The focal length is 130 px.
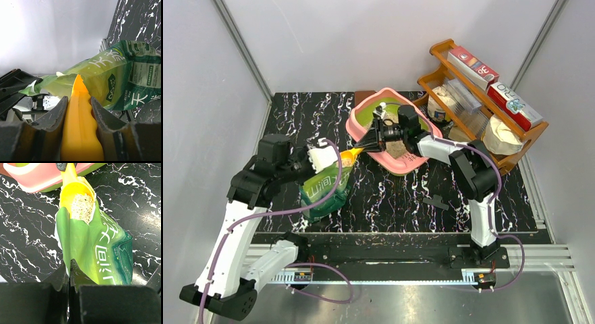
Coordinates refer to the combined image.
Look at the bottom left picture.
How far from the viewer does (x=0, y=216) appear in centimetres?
55.3

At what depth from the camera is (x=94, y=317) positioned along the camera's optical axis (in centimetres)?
2.9

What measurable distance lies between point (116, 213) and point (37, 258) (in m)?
0.32

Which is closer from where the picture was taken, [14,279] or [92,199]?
[92,199]

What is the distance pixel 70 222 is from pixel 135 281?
301 mm

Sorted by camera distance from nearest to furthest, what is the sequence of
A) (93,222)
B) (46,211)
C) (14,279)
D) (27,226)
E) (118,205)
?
(93,222), (118,205), (46,211), (27,226), (14,279)

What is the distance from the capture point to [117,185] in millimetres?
374

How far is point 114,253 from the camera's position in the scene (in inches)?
9.67

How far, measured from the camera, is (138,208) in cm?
35.7

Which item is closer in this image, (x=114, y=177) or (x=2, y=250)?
(x=114, y=177)

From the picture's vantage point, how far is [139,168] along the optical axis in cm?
35.3

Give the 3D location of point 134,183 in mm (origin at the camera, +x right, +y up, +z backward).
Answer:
(143, 159, -359)

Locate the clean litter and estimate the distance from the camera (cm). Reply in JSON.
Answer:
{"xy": [82, 206], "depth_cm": 19.0}

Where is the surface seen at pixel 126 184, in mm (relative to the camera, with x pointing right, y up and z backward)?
(124, 161, -366)

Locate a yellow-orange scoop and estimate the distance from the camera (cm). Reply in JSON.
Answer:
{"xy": [72, 188], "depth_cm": 20.0}

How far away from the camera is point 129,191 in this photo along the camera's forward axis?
36.3 centimetres

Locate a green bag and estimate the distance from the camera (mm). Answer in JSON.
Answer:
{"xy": [97, 250], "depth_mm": 201}

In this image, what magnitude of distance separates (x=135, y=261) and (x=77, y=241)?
269 mm

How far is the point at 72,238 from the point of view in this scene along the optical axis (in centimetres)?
14.5

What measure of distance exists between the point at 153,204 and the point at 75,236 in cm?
28.9
